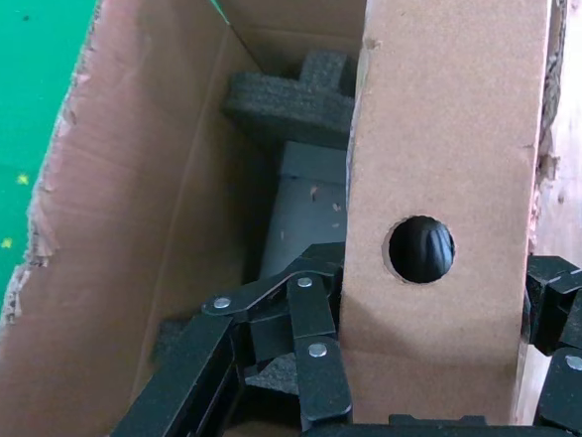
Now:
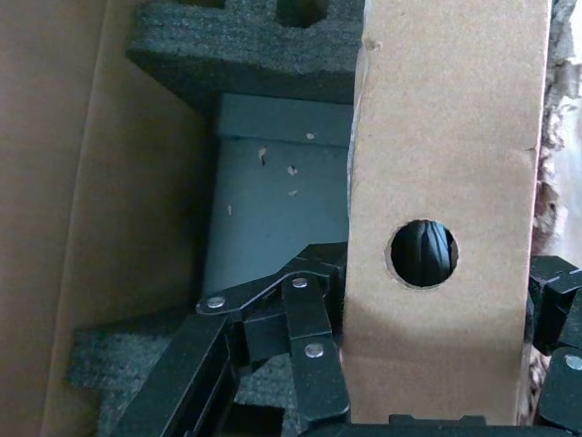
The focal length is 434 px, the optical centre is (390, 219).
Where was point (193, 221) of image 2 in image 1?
[251, 243]
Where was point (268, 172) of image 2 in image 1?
[317, 207]
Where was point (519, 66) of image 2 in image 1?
moved
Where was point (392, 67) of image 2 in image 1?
moved
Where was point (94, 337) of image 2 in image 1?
[174, 328]
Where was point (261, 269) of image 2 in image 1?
hidden
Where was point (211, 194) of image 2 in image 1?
[268, 221]
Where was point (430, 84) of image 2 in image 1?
moved
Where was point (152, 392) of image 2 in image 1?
on the gripper
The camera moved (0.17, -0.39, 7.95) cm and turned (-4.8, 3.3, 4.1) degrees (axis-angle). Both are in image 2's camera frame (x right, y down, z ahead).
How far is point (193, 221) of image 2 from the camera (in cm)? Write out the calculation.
Match in image 1: (251, 243)
Lens distortion: small
Without the rotation = (251, 243) rotated by (4.8, -3.3, -4.1) degrees = (224, 218)
Disparity in x = 224 - 193 = 31 px
Pixels from centre = 224 - 390 = -166 px
Depth = (focal length · move right - pixels from centre · move ahead) / disparity = (434 · 0.17 - (-166) · 7.95) / 31 = (73.78 - (-1319.7)) / 31 = 1393.48 / 31 = 45.0 cm
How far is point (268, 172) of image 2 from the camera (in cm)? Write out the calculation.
Match in image 1: (317, 207)
Lens distortion: small
Without the rotation = (317, 207) rotated by (4.8, -3.3, -4.1) degrees = (289, 176)
Disparity in x = 289 - 268 = 21 px
Pixels from centre = 289 - 390 = -101 px
Depth = (focal length · move right - pixels from centre · move ahead) / disparity = (434 · 0.17 - (-101) · 7.95) / 21 = (73.78 - (-802.95)) / 21 = 876.73 / 21 = 41.7 cm
